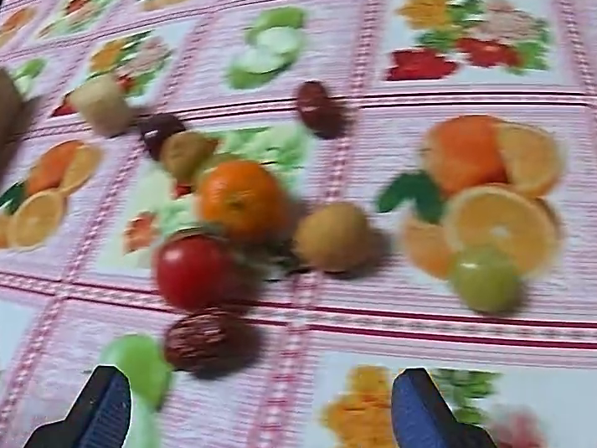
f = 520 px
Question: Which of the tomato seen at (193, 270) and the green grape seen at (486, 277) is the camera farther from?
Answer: the tomato

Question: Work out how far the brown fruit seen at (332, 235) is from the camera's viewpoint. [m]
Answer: around 0.183 metres

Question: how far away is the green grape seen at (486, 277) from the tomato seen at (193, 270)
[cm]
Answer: around 10.3 centimetres

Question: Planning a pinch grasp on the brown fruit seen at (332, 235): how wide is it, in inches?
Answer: around 1.1 inches

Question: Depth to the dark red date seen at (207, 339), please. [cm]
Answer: around 17.8 centimetres

